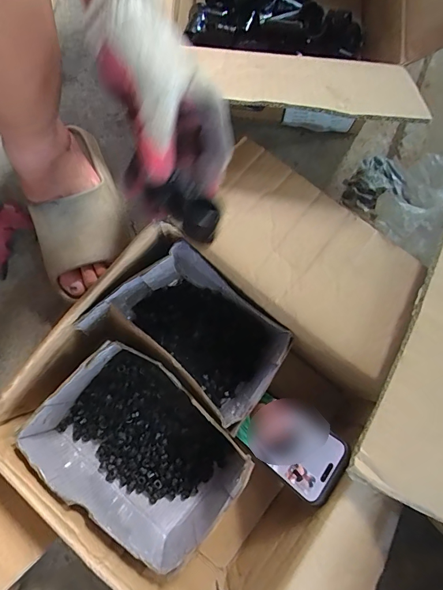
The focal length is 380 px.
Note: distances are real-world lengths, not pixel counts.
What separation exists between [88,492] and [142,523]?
7.3 cm

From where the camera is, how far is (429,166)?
1.628 feet

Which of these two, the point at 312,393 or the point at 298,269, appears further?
the point at 312,393

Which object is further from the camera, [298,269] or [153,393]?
[153,393]

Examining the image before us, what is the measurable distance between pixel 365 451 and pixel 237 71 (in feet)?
1.308

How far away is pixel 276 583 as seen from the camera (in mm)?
360

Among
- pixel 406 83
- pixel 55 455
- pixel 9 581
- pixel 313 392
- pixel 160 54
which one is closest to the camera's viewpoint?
pixel 160 54

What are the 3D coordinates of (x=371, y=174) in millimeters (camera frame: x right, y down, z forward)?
(218, -175, 556)

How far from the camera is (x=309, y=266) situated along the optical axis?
408 millimetres

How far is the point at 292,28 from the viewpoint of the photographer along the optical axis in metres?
0.528

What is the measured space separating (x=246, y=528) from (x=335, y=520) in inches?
6.23

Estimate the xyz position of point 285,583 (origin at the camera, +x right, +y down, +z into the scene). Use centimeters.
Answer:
(5.9, 26.6, 35.2)

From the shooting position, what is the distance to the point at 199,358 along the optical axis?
498mm

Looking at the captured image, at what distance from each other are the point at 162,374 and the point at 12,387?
0.525ft

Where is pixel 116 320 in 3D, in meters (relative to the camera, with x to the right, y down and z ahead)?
(-0.116, 0.028, 0.423)

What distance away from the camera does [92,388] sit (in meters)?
0.471

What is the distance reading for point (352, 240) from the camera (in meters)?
0.418

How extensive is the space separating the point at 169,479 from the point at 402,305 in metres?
0.331

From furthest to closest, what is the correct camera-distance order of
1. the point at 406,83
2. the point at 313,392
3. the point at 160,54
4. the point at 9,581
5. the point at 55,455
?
1. the point at 313,392
2. the point at 55,455
3. the point at 406,83
4. the point at 9,581
5. the point at 160,54

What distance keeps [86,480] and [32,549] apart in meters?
0.082

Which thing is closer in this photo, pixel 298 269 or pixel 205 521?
pixel 298 269

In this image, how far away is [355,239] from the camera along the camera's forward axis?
1.374ft

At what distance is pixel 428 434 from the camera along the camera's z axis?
351 millimetres
